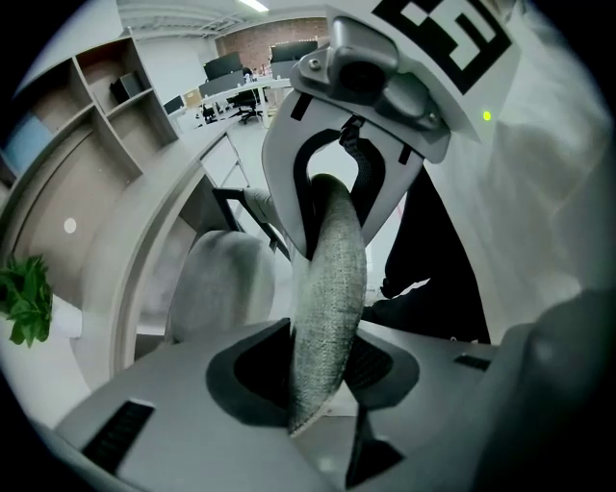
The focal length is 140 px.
Camera distance of the surface at (186, 170), in mm?
=> 285 mm.
Guess how far the surface at (189, 228) is from the lens. Answer in mm.
=> 691 mm.
I'd like the distance from the camera to the surface at (295, 239). Answer in mm.
=> 114 mm.
Taking depth into account, what's the distance between the surface at (186, 170) and the surface at (413, 172), in mm?
=> 464 mm.
Depth to the surface at (250, 132), please. Answer in mm.
=> 1959 mm.
